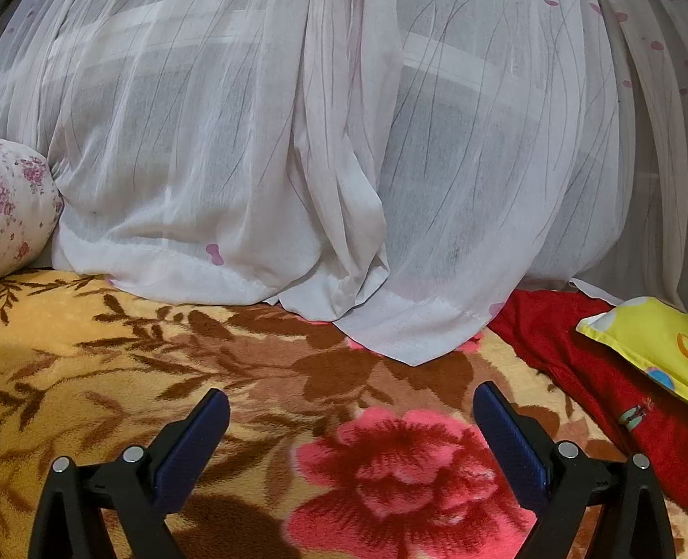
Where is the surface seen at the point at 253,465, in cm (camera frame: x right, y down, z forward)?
(-6.3, 12.5, 17.0)

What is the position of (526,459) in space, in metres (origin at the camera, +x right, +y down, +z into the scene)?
(0.051, 0.050, 0.062)

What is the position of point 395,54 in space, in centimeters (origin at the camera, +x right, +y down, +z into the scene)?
(6.5, -30.2, 31.5)

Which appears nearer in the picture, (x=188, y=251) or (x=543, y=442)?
(x=543, y=442)

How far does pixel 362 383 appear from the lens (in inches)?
11.39

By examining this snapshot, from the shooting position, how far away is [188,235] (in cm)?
39.6

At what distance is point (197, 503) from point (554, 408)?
36.4 cm

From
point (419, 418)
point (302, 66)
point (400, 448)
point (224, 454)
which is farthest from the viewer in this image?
point (302, 66)

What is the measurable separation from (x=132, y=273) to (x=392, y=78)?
45.9 cm

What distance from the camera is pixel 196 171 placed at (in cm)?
36.3

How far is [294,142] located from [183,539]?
0.39 metres

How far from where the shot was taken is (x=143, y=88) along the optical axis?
0.31 meters

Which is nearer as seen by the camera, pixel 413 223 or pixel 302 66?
pixel 302 66

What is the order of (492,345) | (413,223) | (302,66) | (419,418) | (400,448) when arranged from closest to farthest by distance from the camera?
(400,448)
(419,418)
(302,66)
(492,345)
(413,223)

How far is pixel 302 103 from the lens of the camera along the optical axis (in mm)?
320

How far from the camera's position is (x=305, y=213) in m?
0.39

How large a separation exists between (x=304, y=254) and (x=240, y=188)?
12.4 cm

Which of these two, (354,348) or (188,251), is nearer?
(354,348)

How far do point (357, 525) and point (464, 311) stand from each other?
0.27m

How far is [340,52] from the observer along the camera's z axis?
29.0 cm

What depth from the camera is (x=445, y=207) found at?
0.41 meters

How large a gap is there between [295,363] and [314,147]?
23.5 cm

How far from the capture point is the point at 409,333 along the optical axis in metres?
0.35
